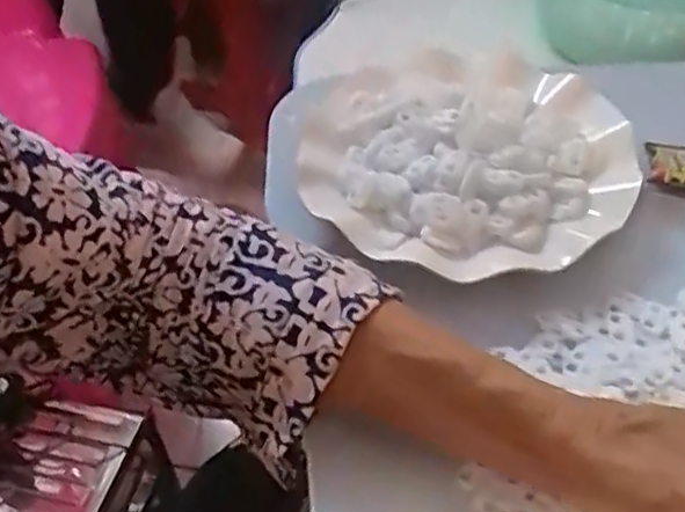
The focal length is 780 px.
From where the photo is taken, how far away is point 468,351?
0.989 feet

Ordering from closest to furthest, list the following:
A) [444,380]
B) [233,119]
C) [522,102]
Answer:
[444,380]
[522,102]
[233,119]

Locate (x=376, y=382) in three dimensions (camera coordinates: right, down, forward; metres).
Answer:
(0.014, 0.051, 0.315)

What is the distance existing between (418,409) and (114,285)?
140 millimetres

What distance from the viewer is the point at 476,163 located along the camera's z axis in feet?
1.404

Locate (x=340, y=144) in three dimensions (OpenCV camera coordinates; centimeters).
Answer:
(-0.1, -6.5, 45.2)

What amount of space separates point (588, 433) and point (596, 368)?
0.332 ft

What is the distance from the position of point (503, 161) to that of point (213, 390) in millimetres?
198

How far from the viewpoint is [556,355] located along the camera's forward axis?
1.207ft

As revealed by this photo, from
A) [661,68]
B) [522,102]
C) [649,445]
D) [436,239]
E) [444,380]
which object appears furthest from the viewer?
[661,68]

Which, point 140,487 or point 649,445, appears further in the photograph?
point 140,487

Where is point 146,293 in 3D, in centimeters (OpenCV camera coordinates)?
(-8.8, 1.7, 35.0)

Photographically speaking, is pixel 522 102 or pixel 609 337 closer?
pixel 609 337

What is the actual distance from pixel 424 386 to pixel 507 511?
6.4 cm

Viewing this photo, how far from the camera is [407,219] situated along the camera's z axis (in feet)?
1.325

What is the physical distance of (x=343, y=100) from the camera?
1.568 ft

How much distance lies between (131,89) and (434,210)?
3.705ft

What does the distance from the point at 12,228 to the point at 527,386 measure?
0.202 meters

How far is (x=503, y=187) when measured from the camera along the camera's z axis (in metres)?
0.420

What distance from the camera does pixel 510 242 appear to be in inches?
15.85

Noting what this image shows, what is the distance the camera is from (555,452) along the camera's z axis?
0.877ft

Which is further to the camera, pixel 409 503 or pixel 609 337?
pixel 609 337

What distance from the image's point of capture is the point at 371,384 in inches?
12.44
